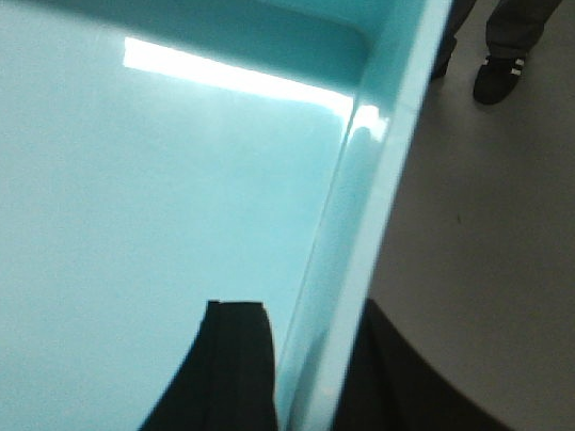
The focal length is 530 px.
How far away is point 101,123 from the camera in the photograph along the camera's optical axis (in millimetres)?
194

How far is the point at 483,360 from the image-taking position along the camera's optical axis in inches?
48.20

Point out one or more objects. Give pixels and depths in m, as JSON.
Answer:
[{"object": "blue bin", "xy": [137, 191], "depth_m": 0.195}]

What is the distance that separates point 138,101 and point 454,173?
1174 mm

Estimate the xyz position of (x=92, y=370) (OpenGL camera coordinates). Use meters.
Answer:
(-0.071, -0.056, -0.195)

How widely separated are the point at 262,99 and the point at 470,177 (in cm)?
118.2

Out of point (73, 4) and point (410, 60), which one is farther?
point (73, 4)

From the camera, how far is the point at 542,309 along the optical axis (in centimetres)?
126.0

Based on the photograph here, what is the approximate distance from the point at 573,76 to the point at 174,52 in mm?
1383

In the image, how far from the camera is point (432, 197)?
1247 mm

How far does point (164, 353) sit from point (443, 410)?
14.0cm

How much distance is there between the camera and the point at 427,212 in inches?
48.99

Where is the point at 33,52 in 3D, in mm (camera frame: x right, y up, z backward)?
(-94, 60, -194)

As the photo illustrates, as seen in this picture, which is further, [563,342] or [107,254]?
[563,342]

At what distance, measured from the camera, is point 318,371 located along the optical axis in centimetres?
9.0

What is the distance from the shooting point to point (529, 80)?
53.98 inches

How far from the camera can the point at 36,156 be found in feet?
0.63

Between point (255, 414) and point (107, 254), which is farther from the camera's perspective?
point (107, 254)
